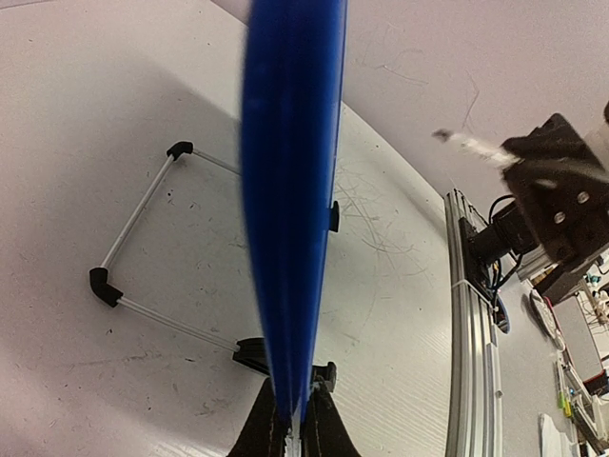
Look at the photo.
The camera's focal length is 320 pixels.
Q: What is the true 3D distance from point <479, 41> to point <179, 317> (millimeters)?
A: 679 mm
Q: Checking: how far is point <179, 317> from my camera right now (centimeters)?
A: 19.1 cm
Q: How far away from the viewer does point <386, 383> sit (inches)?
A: 10.2 in
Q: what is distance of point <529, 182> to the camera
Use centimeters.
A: 13.9 cm
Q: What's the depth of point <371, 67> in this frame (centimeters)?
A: 60.6 cm
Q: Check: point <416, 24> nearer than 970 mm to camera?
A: Yep
